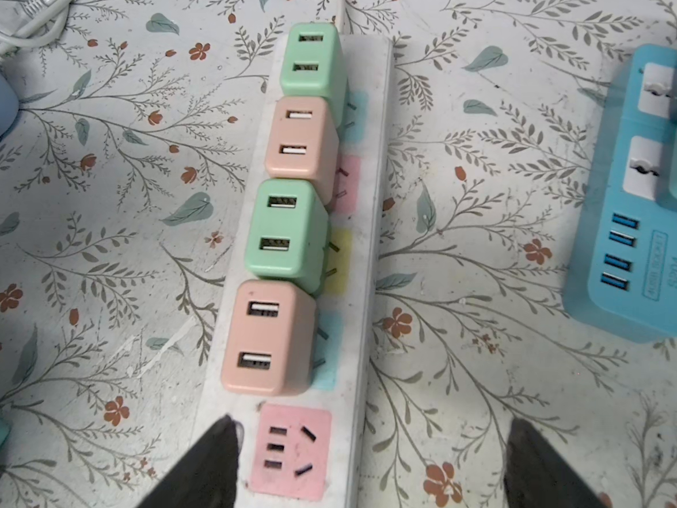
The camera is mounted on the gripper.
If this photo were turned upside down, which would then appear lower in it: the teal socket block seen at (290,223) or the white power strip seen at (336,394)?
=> The teal socket block.
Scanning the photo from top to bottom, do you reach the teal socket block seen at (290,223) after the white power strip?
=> No.
